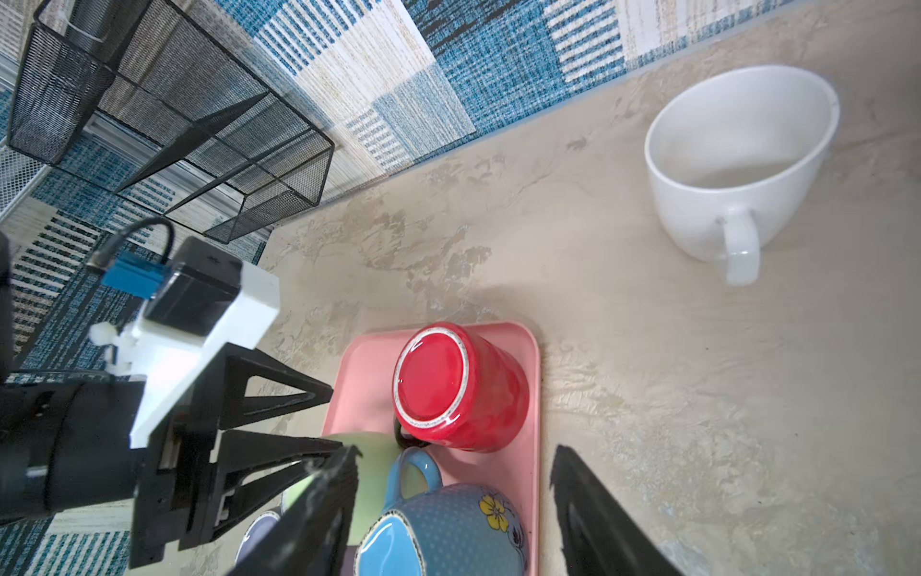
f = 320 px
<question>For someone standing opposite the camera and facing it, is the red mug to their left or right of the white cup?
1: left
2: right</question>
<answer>2</answer>
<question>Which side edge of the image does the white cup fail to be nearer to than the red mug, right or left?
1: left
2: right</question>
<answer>1</answer>
